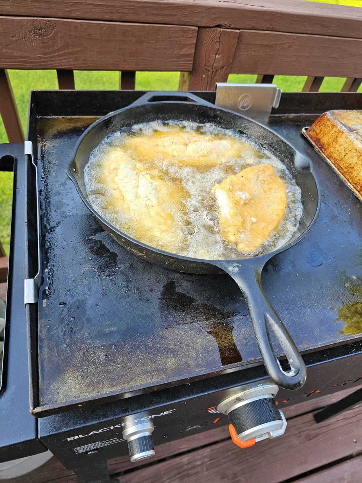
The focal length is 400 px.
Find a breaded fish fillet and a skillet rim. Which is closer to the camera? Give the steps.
Breaded fish fillet: at (185, 147), depth ≈ 57.4 cm
Skillet rim: at (171, 255), depth ≈ 38.8 cm
Comparison: 38.8 < 57.4
Closer to the camera: skillet rim
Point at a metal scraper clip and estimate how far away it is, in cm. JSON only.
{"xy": [248, 99], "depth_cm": 63.5}
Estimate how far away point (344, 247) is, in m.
0.509
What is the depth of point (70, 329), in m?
0.399
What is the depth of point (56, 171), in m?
0.522
